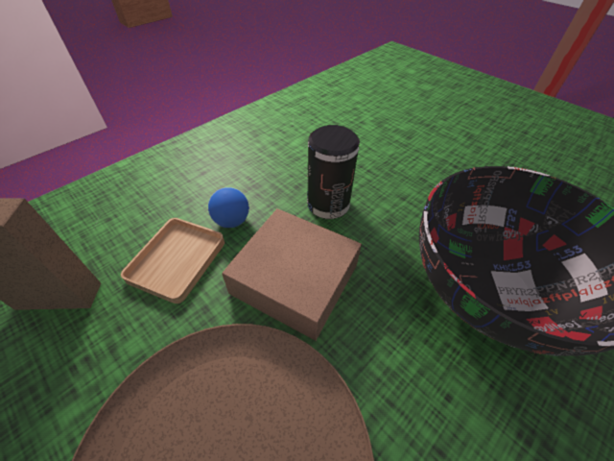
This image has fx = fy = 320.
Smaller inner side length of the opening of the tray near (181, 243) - 0.084 m
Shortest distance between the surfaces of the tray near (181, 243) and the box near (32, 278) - 0.028 m
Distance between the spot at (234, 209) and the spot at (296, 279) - 0.140 m
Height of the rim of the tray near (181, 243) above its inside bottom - 0.011 m
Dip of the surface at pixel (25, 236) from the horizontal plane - 90 degrees
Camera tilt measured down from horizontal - 50 degrees
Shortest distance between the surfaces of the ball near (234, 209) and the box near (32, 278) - 0.155 m
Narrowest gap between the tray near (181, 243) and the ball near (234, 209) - 0.009 m
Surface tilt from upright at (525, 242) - 47 degrees
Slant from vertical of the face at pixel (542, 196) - 11 degrees
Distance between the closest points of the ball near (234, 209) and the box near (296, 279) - 0.042 m
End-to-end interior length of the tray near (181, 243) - 0.105 m
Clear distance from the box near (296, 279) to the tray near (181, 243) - 0.046 m
